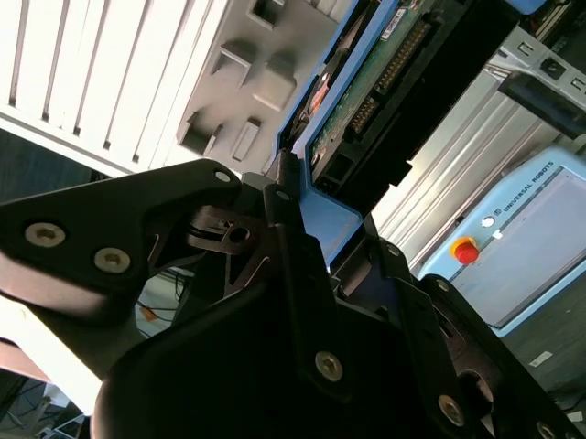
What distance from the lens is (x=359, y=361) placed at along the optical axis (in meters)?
0.079

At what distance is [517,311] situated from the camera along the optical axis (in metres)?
0.587

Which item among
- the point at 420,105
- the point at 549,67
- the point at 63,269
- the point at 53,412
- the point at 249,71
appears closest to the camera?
the point at 63,269

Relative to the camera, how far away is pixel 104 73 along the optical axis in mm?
432

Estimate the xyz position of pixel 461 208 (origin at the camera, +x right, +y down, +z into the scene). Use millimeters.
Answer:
(245, -12, 520)

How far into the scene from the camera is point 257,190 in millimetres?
124

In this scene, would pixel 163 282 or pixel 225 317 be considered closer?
pixel 225 317

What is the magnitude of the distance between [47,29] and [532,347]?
7.598 ft

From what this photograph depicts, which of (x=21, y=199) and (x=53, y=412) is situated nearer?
(x=21, y=199)

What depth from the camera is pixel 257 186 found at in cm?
12.7

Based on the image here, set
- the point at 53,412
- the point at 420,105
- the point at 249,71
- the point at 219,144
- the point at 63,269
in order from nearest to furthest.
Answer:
the point at 63,269
the point at 420,105
the point at 249,71
the point at 219,144
the point at 53,412

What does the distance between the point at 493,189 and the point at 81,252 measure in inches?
19.58

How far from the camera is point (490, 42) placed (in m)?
0.111

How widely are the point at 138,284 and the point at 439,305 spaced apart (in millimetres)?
91

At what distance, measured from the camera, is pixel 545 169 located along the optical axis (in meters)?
0.443

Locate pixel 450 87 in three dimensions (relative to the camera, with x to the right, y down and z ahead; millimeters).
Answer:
(52, -42, 118)

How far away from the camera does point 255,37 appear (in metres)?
0.404

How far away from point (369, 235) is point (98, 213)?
0.094 metres

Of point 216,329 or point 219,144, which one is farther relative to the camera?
point 219,144

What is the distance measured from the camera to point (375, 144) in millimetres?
130

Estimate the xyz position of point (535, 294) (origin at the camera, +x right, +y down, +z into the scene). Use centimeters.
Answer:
(38.5, 12.4, 56.9)
